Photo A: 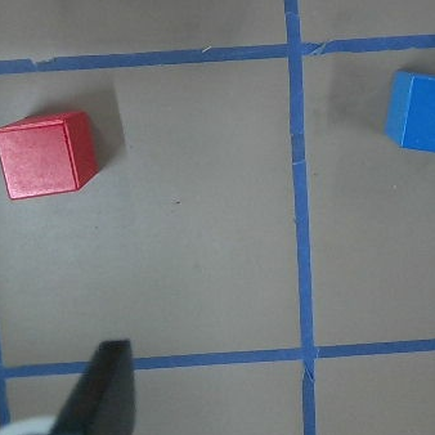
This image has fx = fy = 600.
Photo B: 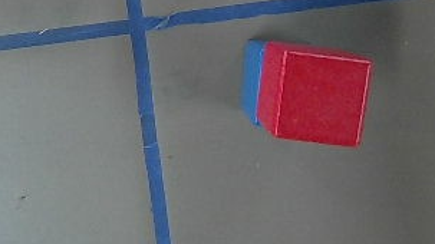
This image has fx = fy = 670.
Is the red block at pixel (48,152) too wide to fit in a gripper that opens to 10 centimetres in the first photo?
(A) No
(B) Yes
A
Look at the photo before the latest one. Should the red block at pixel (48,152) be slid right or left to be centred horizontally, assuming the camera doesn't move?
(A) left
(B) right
B
